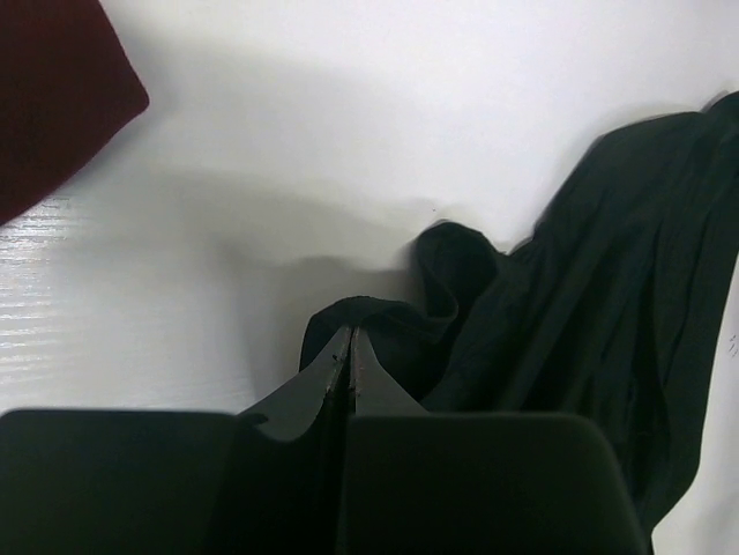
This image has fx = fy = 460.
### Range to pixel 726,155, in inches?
13.7 inches

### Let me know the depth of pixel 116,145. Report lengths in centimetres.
15.2 centimetres

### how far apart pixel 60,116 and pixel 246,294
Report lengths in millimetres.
86 millimetres

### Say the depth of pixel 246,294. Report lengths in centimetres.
18.5 centimetres

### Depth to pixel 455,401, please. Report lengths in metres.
0.235 metres

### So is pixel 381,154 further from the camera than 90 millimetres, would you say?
yep

